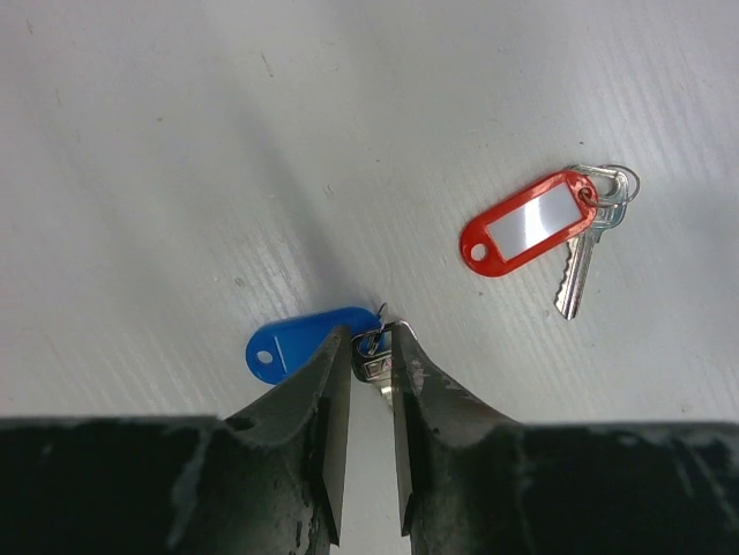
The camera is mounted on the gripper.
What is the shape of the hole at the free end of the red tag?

The hole is round.

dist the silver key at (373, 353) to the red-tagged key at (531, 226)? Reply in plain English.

Estimated: 0.069 m.

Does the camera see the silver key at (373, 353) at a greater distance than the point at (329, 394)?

Yes

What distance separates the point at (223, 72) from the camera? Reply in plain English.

0.143 m, roughly.

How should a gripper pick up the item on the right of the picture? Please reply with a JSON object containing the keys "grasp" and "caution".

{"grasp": "Close the jaws across the narrow width of the flat tag, near its middle, and lift gently.", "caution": "The attached key hangs from a metal ring and may swing or catch when lifted."}

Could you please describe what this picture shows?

The picture shows two keys with plastic tags, one red and one blue, lying on a pale surface, with the dark jaws of a gripper positioned around the blue-tagged one.

